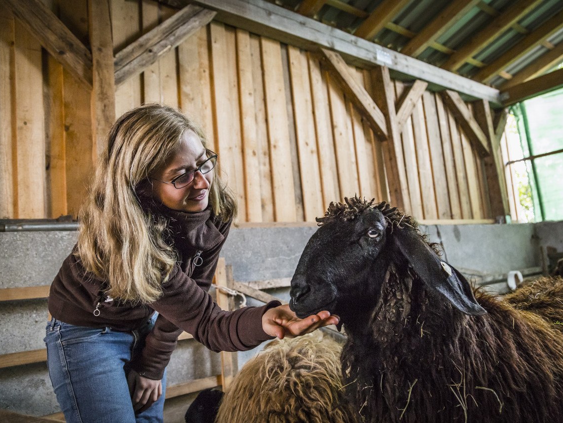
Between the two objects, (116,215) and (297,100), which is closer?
(116,215)

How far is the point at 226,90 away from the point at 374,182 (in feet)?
9.42

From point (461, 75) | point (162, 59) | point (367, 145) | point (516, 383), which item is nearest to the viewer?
point (516, 383)

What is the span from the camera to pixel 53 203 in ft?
12.1

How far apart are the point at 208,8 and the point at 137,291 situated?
3.97 meters

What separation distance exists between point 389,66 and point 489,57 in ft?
9.87

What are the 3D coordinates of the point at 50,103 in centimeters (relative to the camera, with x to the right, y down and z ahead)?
(-218, -102, 381)

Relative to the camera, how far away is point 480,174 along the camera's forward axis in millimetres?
8374

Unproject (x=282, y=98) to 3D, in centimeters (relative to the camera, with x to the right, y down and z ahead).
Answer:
(2, -154, 543)

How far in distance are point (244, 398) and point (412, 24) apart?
21.4 feet

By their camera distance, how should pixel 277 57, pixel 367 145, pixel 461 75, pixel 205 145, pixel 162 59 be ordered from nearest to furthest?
pixel 205 145
pixel 162 59
pixel 277 57
pixel 367 145
pixel 461 75

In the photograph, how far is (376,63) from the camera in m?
6.33

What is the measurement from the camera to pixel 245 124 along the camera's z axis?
4988mm

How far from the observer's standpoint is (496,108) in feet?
28.8

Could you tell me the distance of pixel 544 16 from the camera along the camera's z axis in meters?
7.41

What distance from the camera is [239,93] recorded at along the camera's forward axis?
5033mm

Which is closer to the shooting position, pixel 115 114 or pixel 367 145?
pixel 115 114

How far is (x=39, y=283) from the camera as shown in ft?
9.77

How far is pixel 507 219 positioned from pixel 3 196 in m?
8.42

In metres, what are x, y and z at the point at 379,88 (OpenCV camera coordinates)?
(1.59, -2.00, 6.43)

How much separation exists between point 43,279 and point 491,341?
2.97 meters

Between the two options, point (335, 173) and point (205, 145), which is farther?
point (335, 173)

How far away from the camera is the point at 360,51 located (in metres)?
6.15
